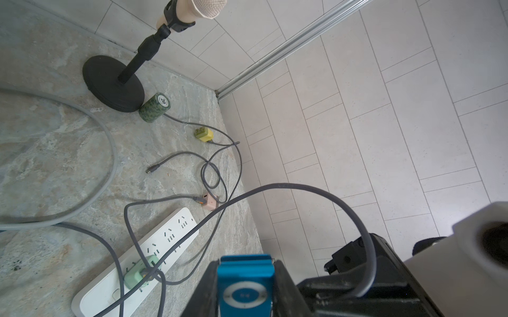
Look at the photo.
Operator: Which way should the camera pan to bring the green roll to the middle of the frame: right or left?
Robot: left
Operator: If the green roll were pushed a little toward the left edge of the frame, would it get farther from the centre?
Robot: yes
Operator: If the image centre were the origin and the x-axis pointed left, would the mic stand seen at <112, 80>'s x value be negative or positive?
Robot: positive
